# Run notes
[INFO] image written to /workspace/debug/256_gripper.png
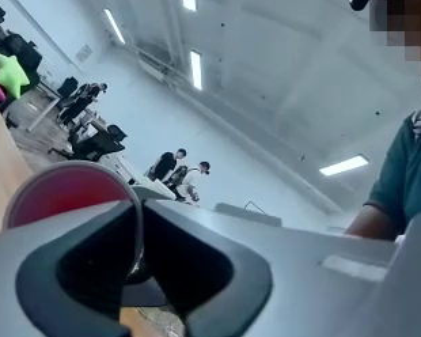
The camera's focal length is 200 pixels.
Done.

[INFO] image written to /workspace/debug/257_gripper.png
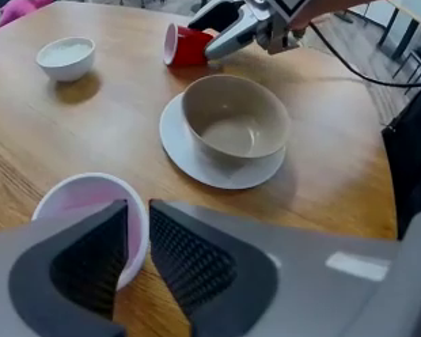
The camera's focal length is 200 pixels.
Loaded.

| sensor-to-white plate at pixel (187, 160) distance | 0.23 metres |
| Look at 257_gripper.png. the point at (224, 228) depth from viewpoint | 0.09 metres |
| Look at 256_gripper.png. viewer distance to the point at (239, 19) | 2.97 metres |
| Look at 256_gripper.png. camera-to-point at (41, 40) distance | 3.36 metres |
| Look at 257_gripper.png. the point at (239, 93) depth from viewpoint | 0.26 metres |
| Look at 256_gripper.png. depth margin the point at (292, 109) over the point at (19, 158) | 4.10 metres |
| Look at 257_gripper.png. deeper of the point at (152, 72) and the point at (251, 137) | The point at (152, 72) |
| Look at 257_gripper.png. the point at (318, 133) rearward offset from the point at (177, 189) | 0.08 metres |
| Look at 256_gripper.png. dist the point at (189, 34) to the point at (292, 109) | 2.85 metres |
